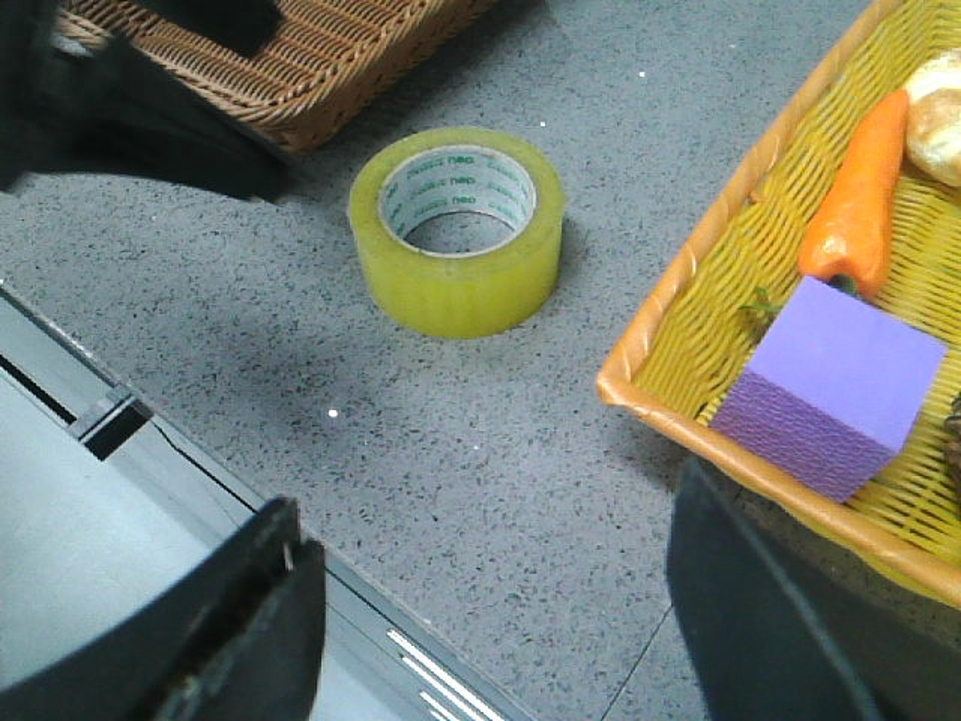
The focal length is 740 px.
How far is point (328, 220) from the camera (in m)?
0.440
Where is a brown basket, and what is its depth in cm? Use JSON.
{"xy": [319, 78], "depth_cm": 40.8}
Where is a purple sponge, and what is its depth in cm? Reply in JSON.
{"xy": [826, 398], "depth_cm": 27.5}
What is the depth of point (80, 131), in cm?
20.9
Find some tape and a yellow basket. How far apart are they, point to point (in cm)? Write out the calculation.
Tape: pixel (442, 171), depth ≈ 41.4 cm
Yellow basket: pixel (685, 346), depth ≈ 32.4 cm
Offset across the image ≈ 14.7 cm
Depth offset = 41.4 - 32.4 = 9.0 cm
Distance = √(offset across the image² + depth offset²) = √(14.7² + 9.0²) = 17.2 cm
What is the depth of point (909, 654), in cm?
6.9
